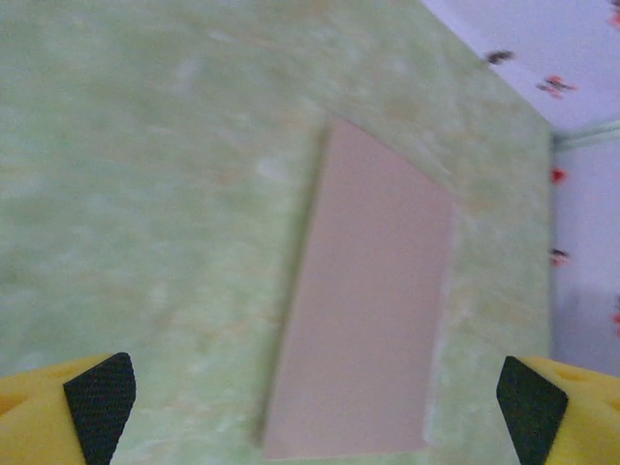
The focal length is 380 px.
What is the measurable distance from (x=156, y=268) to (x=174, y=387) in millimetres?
87

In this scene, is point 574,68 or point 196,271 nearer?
point 196,271

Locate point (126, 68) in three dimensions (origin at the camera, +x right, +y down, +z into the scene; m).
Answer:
(-0.133, -0.119, 0.273)

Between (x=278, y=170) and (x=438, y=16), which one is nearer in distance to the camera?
(x=278, y=170)

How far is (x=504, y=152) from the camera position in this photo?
2.059 feet

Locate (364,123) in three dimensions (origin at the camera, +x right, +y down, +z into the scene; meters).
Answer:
(0.061, -0.121, 0.424)

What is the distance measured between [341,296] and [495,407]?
349 mm

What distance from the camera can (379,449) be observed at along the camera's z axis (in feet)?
1.30

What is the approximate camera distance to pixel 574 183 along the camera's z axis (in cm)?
77.4

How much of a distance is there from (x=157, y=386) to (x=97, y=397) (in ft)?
0.70

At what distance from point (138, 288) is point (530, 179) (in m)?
0.68

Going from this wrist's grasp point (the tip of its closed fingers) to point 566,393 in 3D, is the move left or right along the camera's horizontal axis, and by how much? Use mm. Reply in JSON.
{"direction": "right", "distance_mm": 46}

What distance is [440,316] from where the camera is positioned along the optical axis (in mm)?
481

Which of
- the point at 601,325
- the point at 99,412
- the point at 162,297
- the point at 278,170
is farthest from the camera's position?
the point at 601,325

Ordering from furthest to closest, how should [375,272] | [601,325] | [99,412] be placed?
[601,325] → [375,272] → [99,412]

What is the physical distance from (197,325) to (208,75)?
20.2 cm

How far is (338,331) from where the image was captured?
37.4 cm

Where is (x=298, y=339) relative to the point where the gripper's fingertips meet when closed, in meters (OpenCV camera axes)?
(-0.011, 0.068, 0.250)

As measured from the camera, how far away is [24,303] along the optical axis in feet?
0.74

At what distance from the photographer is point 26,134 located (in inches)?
9.20

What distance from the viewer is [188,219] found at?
0.29 metres

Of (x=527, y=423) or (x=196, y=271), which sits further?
(x=196, y=271)

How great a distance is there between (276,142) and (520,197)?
49.8 centimetres

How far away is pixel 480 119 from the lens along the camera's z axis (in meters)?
0.59

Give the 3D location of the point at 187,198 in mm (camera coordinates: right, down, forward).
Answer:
(-94, -26, 293)

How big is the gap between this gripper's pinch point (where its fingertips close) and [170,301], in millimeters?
212

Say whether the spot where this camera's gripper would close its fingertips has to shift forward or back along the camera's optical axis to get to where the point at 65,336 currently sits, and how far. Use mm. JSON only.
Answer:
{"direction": "forward", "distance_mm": 143}
